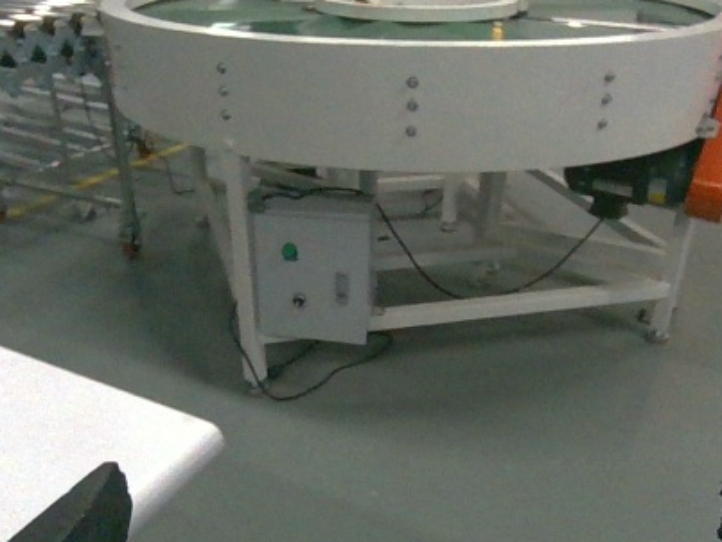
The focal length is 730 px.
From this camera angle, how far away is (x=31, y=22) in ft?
6.54

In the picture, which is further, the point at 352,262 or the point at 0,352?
the point at 352,262

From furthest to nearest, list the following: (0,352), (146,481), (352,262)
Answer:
(352,262) > (0,352) > (146,481)

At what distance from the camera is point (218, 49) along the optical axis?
57.66 inches

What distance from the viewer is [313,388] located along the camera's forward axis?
1.83m

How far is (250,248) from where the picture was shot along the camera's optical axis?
1.63m

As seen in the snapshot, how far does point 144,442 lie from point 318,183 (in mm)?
1314

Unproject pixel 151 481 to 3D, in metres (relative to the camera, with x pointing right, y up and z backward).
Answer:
(-0.130, -0.131, -0.441)

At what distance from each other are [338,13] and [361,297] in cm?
79.3

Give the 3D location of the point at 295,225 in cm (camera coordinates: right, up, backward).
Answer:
(-14.4, 9.8, -159.3)

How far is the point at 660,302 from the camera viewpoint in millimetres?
2012

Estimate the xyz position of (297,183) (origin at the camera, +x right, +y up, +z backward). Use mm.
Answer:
(-151, 203, -1727)

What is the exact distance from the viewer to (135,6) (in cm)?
196.6

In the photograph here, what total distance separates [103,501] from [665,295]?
2094 mm

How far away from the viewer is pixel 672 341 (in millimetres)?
2044

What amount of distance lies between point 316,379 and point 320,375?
15mm

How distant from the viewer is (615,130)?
4.905 feet

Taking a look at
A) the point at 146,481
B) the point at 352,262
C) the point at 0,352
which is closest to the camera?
the point at 146,481

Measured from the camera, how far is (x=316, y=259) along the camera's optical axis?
1.62 m

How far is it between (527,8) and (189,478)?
1964 mm

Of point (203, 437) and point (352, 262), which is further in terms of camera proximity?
point (352, 262)

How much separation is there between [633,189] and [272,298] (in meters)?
0.92
